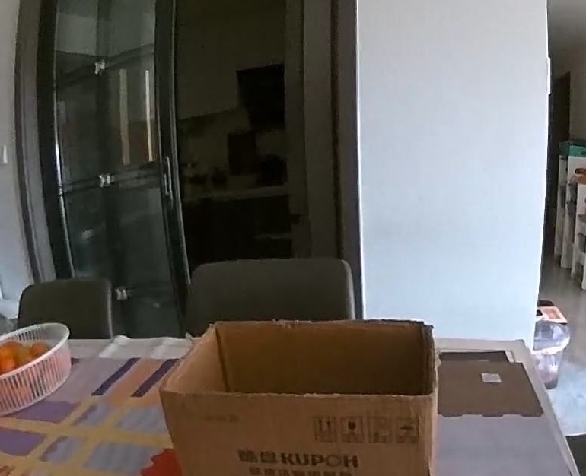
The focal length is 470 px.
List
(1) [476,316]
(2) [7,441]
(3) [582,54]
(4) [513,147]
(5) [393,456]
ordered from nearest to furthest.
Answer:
(5) [393,456] → (2) [7,441] → (4) [513,147] → (1) [476,316] → (3) [582,54]

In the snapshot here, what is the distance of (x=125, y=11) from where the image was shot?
1.75m

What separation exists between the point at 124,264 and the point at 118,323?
0.951 feet

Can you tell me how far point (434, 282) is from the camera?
1481 millimetres

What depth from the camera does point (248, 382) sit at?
1.656 ft

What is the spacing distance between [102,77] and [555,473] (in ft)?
6.78

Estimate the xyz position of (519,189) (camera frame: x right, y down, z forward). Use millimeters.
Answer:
(688, -180, 1351)

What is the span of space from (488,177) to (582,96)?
137.29 inches

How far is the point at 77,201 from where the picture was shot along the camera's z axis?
2.00 meters

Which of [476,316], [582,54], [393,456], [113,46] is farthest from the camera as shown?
[582,54]

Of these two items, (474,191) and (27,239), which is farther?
(27,239)

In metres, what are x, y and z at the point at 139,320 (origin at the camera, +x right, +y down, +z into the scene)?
(-0.701, 0.332, 2.033)

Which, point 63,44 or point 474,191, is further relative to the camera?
point 63,44

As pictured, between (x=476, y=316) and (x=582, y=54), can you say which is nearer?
(x=476, y=316)

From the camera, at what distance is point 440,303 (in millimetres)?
1490

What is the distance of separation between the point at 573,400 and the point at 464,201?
1.10 metres

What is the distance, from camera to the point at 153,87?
1774mm

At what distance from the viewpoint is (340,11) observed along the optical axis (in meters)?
1.40

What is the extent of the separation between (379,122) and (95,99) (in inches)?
48.42

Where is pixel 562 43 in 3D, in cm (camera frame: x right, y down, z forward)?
(239.8, -209.2, 380.1)

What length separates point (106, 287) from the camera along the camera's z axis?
3.374 feet

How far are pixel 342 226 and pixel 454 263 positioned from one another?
38.4cm

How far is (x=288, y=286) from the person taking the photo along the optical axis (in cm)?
95.4
